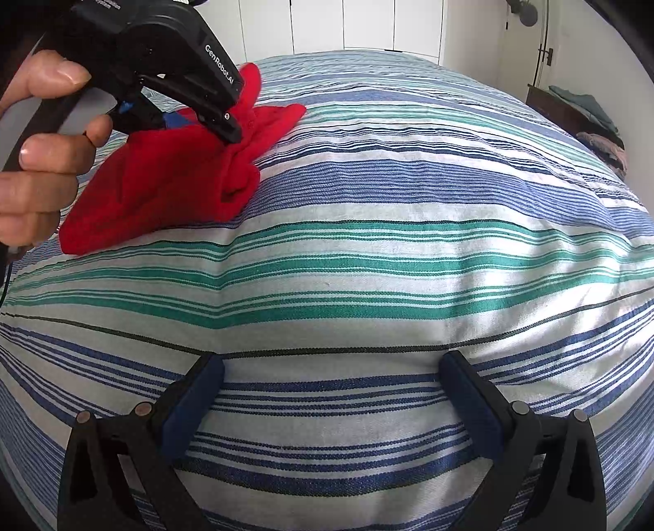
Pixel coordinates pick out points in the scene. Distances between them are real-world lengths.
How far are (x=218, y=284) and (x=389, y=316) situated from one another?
7.8cm

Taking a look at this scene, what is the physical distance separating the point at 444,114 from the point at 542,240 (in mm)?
202

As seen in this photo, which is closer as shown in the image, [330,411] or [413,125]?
[330,411]

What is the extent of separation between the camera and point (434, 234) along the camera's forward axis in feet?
0.38

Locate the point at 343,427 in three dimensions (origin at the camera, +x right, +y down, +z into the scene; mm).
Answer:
(5, 54, 73)

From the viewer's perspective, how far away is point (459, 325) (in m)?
0.09

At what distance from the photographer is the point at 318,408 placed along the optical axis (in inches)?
3.08

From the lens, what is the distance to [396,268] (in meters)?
0.10

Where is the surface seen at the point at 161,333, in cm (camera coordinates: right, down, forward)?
(-7.8, 3.1, 9.8)

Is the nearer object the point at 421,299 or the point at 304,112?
the point at 421,299

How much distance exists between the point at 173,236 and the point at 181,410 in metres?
0.11

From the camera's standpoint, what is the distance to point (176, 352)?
0.306 feet

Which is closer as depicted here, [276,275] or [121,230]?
[276,275]

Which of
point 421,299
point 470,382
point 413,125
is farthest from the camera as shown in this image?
point 413,125

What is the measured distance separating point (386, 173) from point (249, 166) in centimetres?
9.4

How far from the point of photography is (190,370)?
7.9 cm

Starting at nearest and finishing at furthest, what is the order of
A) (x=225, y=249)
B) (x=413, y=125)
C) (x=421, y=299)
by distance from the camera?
(x=421, y=299) → (x=225, y=249) → (x=413, y=125)

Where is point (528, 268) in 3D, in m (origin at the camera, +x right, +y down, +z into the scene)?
(0.105, 0.000, 0.102)

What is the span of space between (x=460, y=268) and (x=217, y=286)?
0.11m

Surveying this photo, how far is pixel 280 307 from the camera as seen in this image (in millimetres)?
99

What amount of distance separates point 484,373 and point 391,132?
198mm

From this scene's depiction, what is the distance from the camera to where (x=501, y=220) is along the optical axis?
123mm

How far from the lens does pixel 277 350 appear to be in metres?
0.09
